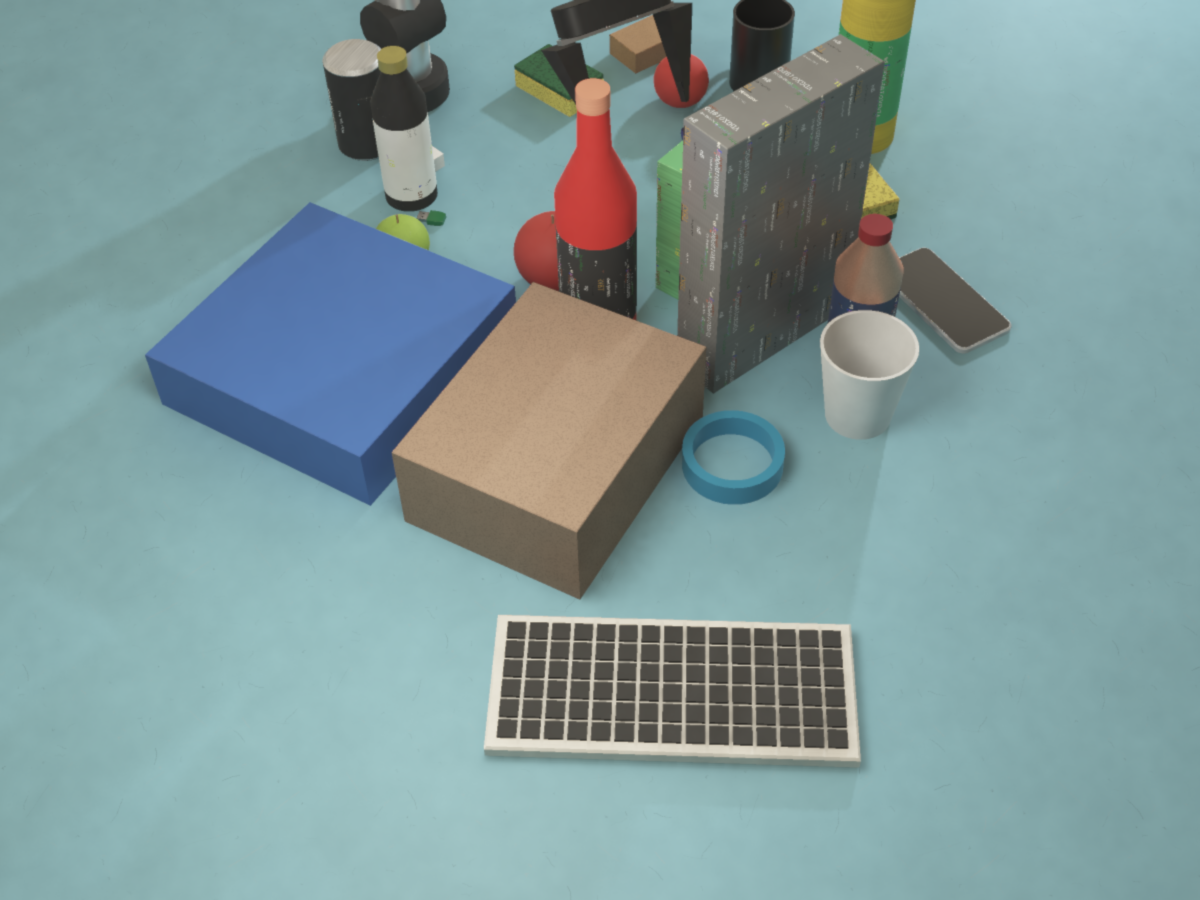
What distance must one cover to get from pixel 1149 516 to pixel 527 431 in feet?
1.864

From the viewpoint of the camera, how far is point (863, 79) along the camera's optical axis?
1.328 meters

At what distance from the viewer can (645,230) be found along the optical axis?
1.643 metres

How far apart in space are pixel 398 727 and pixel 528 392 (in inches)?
12.41

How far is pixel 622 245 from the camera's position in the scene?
1.410 metres

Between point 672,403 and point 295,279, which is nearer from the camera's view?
point 672,403

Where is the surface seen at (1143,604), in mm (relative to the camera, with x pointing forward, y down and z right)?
(1319, 134, 470)

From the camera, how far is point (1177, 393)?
1.477 m

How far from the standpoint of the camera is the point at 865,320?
4.676ft

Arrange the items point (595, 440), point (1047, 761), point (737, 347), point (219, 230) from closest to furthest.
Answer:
point (1047, 761) → point (595, 440) → point (737, 347) → point (219, 230)

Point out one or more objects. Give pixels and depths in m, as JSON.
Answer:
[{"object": "box", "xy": [328, 347], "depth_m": 1.437}, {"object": "plug", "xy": [432, 217], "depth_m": 1.651}]

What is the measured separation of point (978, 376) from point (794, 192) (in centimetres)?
28.5

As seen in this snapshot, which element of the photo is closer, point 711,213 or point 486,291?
point 711,213

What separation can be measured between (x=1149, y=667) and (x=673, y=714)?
40.4 centimetres

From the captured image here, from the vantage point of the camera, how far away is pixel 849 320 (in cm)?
142.3

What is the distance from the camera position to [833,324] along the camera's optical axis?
141.3cm

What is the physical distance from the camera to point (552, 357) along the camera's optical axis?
1.386m

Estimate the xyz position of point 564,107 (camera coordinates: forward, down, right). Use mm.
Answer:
(1765, -396, -41)
